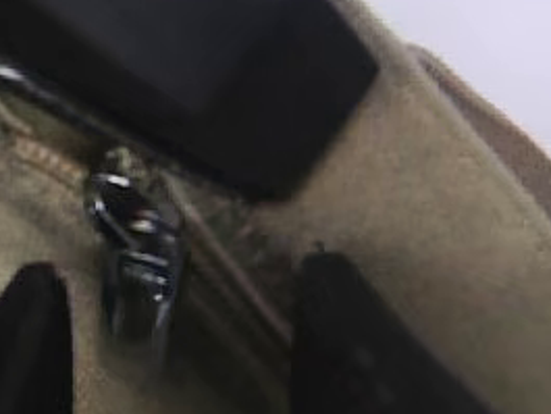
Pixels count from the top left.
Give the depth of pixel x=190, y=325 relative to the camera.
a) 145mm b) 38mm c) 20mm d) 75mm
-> a
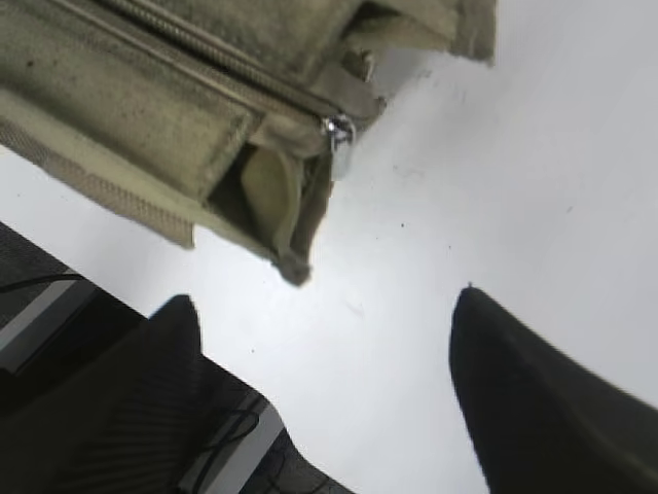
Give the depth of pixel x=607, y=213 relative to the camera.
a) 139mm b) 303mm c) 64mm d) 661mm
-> b
